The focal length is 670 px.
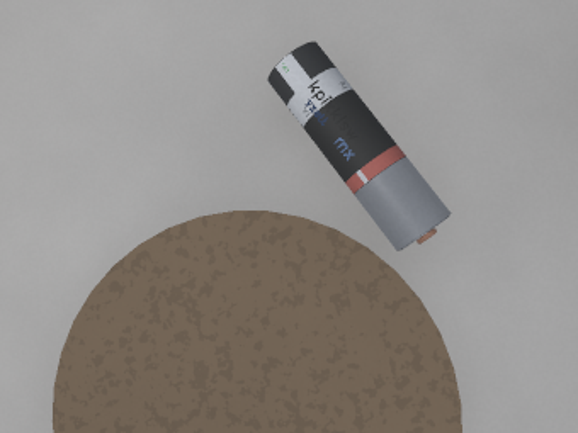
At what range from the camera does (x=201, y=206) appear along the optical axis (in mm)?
164

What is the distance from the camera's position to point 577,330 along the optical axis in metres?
0.16

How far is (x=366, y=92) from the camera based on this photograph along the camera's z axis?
0.541ft

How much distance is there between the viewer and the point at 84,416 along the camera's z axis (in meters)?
0.15

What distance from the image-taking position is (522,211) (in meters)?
0.16

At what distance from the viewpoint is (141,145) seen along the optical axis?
16.6 cm

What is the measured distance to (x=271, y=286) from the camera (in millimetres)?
157

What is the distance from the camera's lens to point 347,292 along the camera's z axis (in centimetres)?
15.6

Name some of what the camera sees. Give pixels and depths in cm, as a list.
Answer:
- battery (357, 146): 14.9 cm
- coaster (269, 403): 15.4 cm
